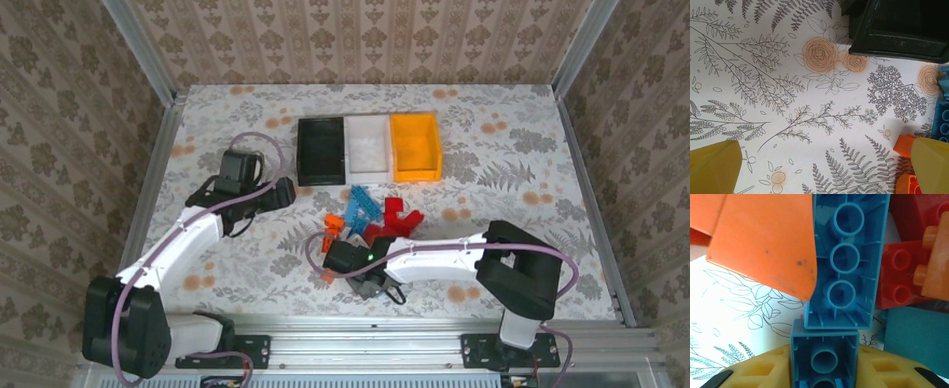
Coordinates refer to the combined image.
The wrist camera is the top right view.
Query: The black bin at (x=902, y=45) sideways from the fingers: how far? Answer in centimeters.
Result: 8.0 right
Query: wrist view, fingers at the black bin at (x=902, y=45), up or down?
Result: up
